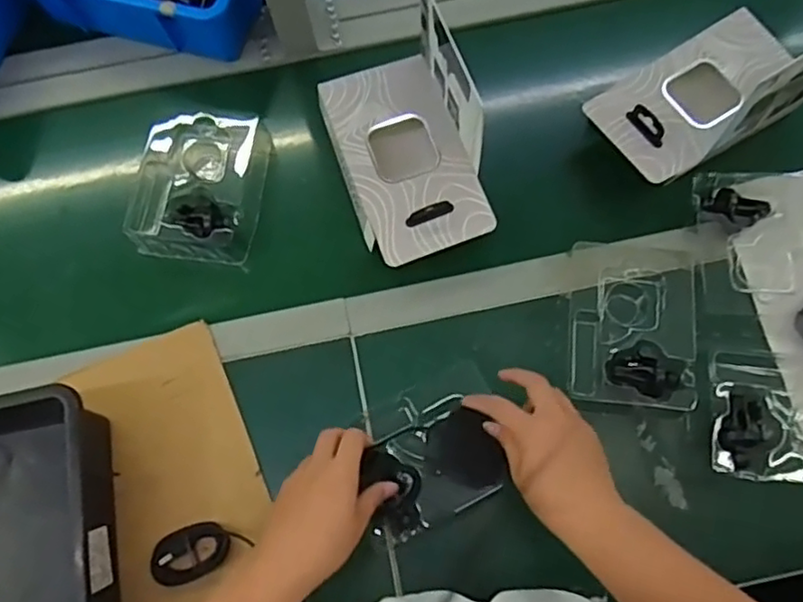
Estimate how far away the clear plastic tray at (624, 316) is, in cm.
62.0
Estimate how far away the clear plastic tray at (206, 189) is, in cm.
69.4
